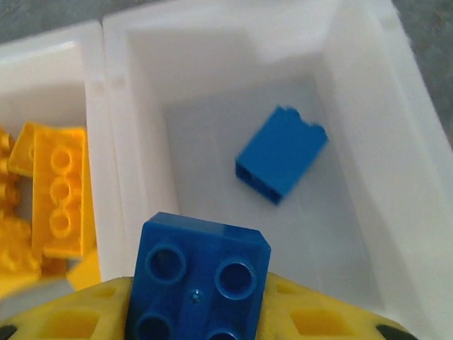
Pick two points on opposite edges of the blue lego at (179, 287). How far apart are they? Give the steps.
Actual size ≈ 3.1 cm
Edge pixels: (134, 279), (261, 302)
Apparent size = √((261 − 134)² + (302 − 279)²) = 129 px
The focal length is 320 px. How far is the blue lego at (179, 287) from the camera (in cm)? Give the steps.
Distance from the camera = focal length × actual size / apparent size = 320 × 3.1 / 129 = 7.7 cm
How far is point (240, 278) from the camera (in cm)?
7.5
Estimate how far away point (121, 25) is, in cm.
14.1
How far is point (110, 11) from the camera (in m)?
0.246
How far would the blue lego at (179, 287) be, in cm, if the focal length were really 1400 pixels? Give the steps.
Distance from the camera = focal length × actual size / apparent size = 1400 × 3.1 / 129 = 33.6 cm
